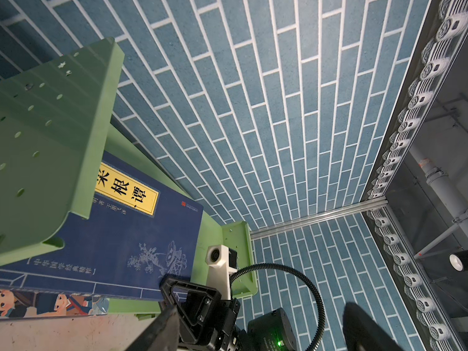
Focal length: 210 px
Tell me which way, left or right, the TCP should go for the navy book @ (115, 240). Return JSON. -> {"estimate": "left"}
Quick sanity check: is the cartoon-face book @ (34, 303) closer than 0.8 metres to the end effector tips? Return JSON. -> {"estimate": true}
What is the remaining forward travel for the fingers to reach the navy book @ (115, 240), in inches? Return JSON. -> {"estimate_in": 4.4}
